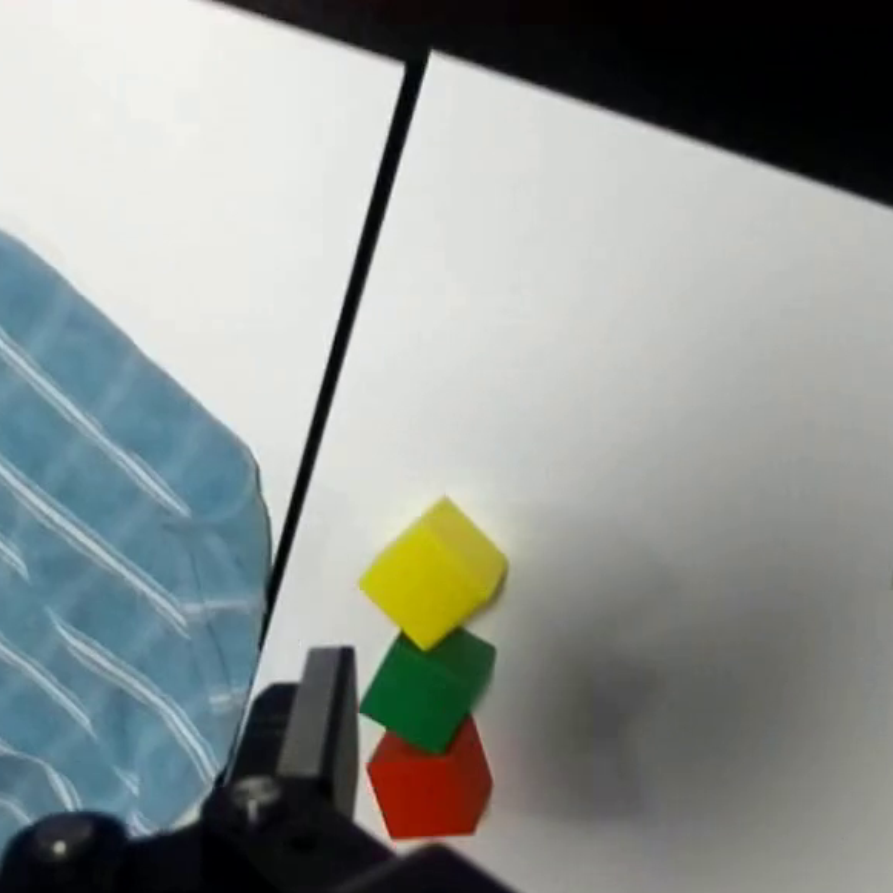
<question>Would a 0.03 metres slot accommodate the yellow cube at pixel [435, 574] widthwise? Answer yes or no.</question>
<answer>no</answer>
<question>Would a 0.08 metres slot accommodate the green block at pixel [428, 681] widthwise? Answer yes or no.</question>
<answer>yes</answer>
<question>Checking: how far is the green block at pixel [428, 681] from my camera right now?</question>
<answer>I'd estimate 53 centimetres.</answer>
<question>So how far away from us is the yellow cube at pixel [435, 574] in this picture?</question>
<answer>Close to 51 centimetres.</answer>
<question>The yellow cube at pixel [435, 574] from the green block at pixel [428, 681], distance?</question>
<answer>roughly 6 centimetres</answer>
